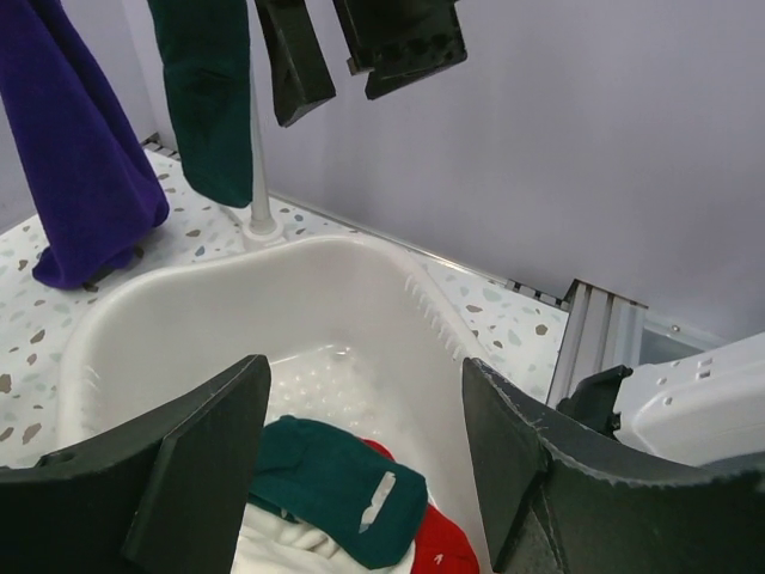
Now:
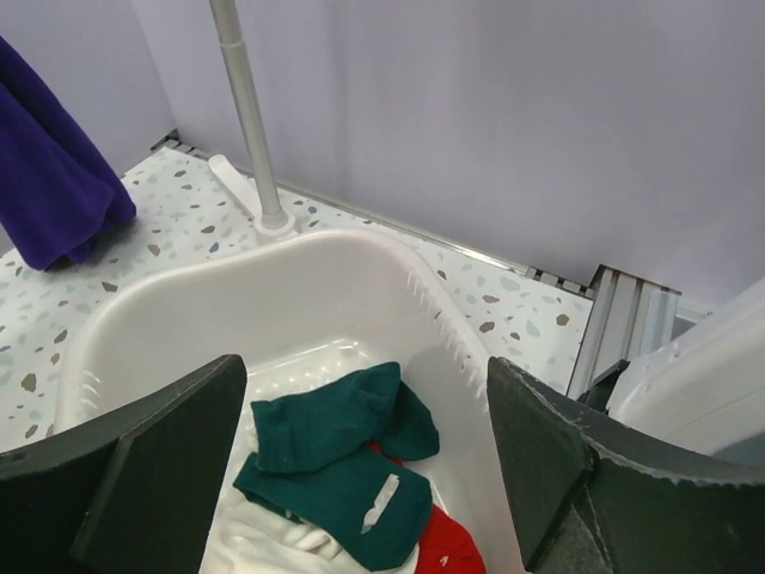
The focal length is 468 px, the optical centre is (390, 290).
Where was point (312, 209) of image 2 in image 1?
[298, 218]
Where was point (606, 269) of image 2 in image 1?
[580, 283]
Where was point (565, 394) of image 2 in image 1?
[541, 397]
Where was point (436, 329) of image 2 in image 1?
[434, 332]
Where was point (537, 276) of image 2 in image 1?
[516, 289]
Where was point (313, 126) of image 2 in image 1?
[303, 136]
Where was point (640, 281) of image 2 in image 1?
[610, 295]
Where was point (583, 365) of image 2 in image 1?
[562, 372]
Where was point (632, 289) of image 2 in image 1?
[604, 303]
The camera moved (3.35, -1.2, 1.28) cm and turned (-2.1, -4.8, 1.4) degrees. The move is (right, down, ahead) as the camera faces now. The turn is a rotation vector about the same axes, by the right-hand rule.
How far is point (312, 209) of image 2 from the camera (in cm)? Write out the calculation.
In image 1: (298, 218)
Lens distortion: small
With the camera's turn undone = (298, 218) rotated by (2.1, 4.8, -1.4) degrees = (336, 203)
Disparity in x = 336 - 312 = 24 px
Pixels from centre = 336 - 390 = -54 px
Depth = (focal length * move right - pixels from centre * move ahead) / disparity = (468 * 3.35 - (-54) * 1.28) / 24 = (1567.8 - (-69.12)) / 24 = 1636.92 / 24 = 68.2 cm
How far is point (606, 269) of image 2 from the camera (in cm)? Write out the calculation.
In image 1: (580, 283)
Lens distortion: small
With the camera's turn undone = (580, 283) rotated by (2.1, 4.8, -1.4) degrees = (627, 260)
Disparity in x = 627 - 606 = 21 px
Pixels from centre = 627 - 390 = 237 px
Depth = (focal length * move right - pixels from centre * move ahead) / disparity = (468 * 3.35 - 237 * 1.28) / 21 = (1567.8 - 303.36) / 21 = 1264.44 / 21 = 60.2 cm
